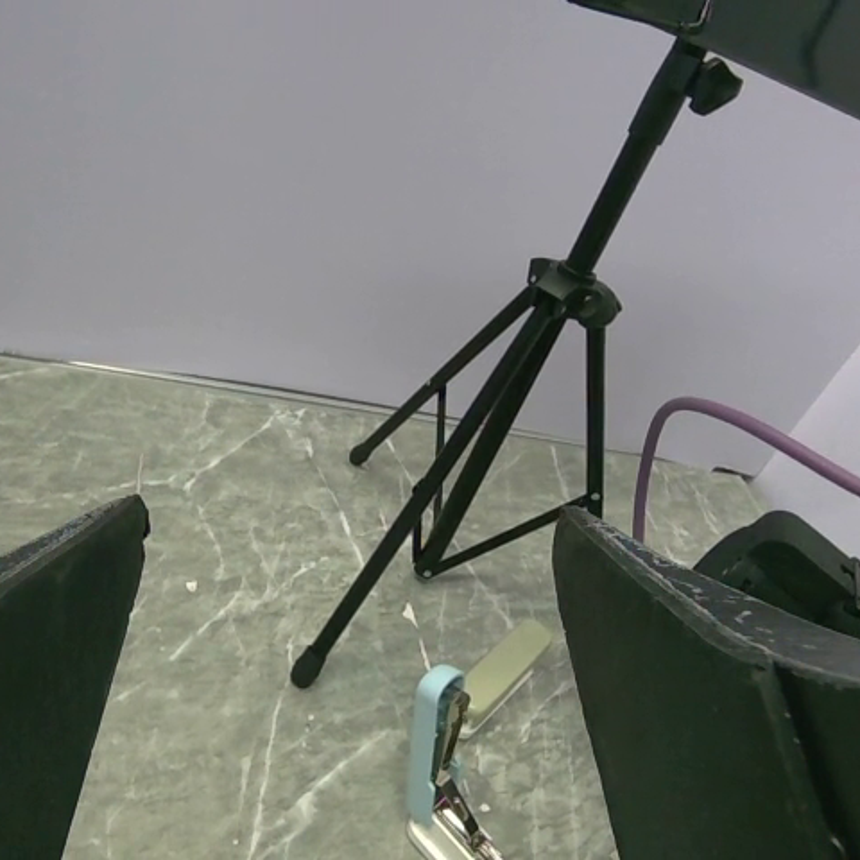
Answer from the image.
* **the stapler at <443, 828> left or right of hand:** Right.
